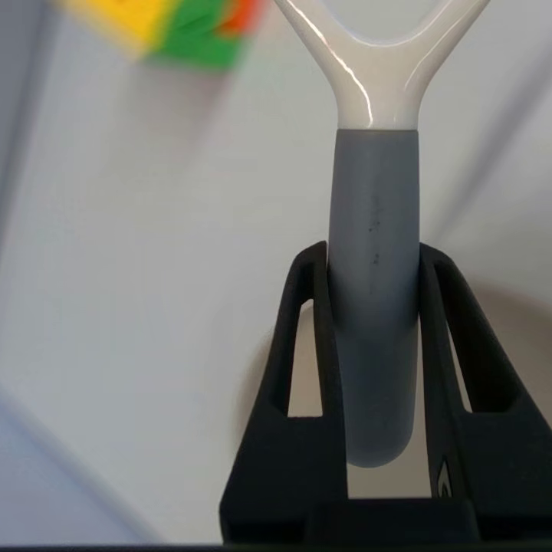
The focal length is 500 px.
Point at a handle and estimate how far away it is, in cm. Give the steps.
Position in the image: (372, 307)
Edges: (381, 41), (381, 464)
Size in pixels = 464 − 41 = 423 px
Actual size ≈ 9.6 cm
Distance from the camera = focal length × actual size / size in pixels = 500 × 9.6 / 423 = 11.3 cm
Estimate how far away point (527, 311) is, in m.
0.22
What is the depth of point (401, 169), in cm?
10.5
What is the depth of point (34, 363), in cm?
37.2
